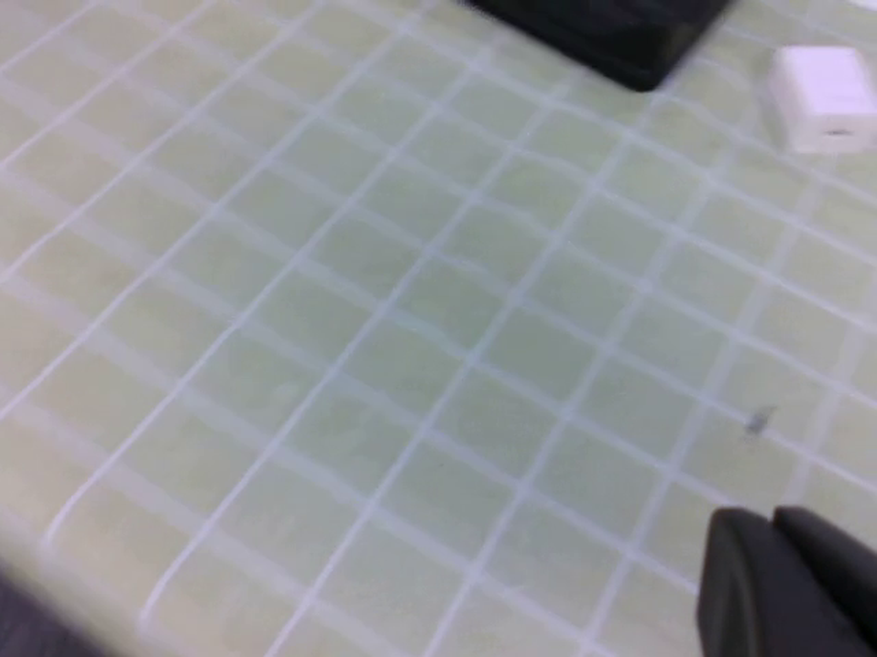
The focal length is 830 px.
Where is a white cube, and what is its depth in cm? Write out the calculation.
Location: (824, 95)
Endpoints: (822, 47), (822, 151)
Span in pixels = 151 − 47 = 104 px
Physical span ≈ 5.9 cm
Depth = focal length × physical span / span in pixels = 830 × 5.9 / 104 = 47.1 cm
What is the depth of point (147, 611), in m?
0.306
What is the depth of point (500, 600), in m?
0.318
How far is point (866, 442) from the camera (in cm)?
36.9
